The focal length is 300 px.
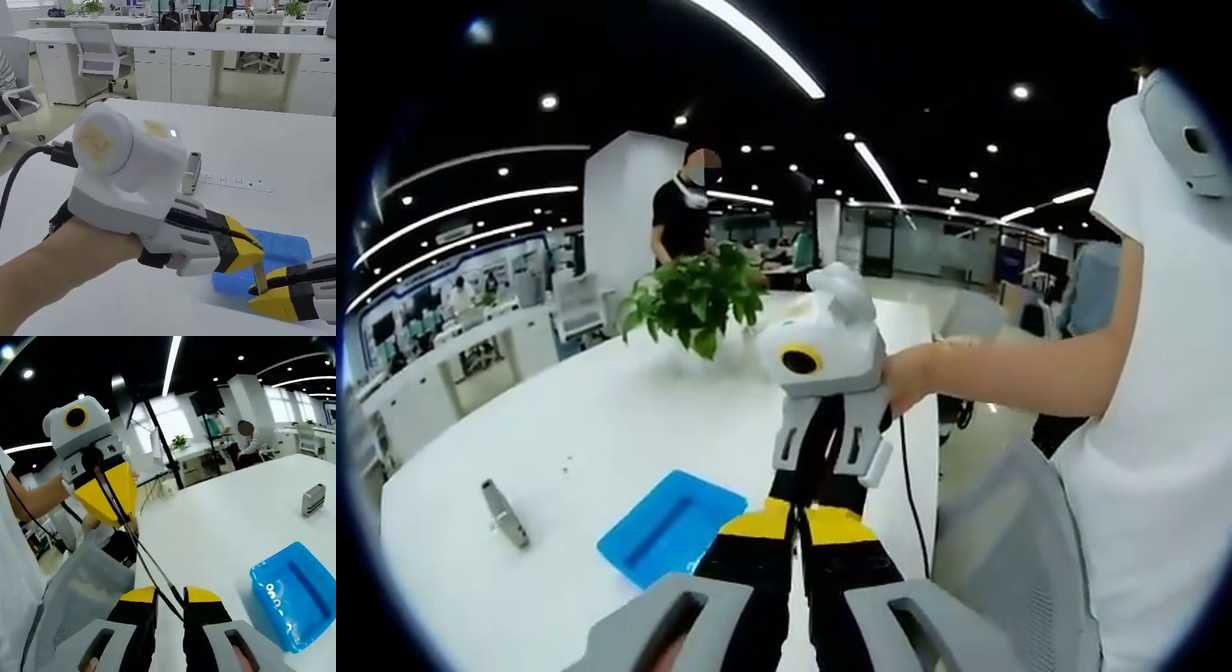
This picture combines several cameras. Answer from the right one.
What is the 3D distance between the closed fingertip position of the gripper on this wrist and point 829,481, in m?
0.059

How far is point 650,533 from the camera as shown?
0.994ft

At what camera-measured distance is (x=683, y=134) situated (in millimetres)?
2478

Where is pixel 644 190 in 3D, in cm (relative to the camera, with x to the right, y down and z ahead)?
(-155.6, -172.1, 229.0)

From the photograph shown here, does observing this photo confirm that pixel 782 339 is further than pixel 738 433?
No

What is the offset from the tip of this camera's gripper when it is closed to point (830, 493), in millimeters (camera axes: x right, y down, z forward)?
(15, 20, 50)

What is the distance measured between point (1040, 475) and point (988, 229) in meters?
6.092

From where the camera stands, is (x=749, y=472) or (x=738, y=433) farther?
(x=738, y=433)

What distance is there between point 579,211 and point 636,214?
2711mm

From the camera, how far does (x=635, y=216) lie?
2.290 meters

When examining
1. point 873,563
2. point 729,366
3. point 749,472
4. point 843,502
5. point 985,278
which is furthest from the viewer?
point 985,278

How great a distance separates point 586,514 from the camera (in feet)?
1.022

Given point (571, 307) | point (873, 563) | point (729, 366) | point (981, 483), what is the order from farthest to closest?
point (571, 307)
point (729, 366)
point (981, 483)
point (873, 563)

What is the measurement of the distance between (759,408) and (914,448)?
318 mm

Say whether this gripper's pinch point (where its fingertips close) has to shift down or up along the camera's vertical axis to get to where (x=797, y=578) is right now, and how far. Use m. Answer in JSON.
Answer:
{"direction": "down", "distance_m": 0.188}

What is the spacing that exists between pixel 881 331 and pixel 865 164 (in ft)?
13.879

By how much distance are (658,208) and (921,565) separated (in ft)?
5.526

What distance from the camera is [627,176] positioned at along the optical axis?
2.097 metres

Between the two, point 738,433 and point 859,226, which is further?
point 859,226

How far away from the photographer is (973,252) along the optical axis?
4.747 meters

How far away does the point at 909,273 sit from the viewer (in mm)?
5335

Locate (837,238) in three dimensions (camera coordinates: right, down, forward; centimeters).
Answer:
(72.6, -248.0, 550.4)

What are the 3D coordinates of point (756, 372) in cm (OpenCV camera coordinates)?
(-11.3, 2.3, 76.2)

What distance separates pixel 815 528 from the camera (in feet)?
0.281

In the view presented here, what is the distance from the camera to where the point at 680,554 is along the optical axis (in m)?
0.288

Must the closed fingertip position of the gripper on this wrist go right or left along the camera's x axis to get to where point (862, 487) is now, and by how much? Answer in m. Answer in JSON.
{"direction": "right", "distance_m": 0.035}

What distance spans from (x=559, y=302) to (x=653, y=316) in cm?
216.2
